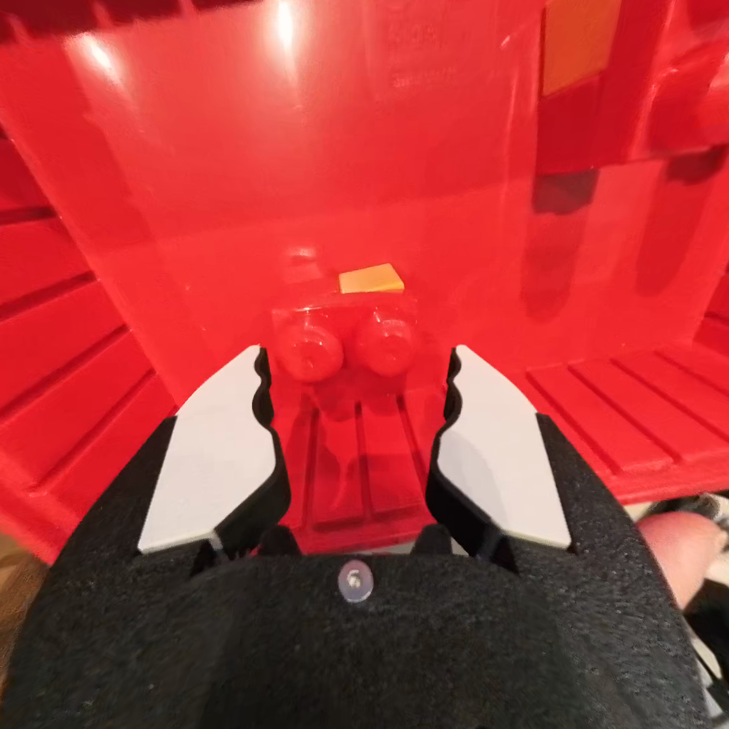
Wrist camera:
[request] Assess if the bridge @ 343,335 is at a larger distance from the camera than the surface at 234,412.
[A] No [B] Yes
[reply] [B]
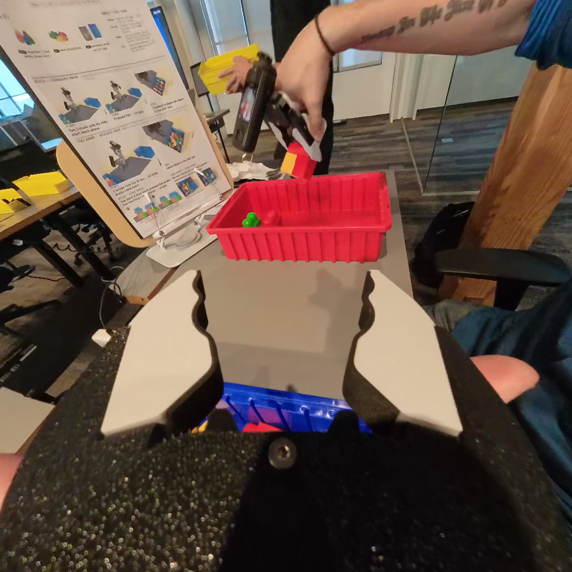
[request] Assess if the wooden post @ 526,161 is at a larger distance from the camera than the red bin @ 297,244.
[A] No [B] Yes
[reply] [B]
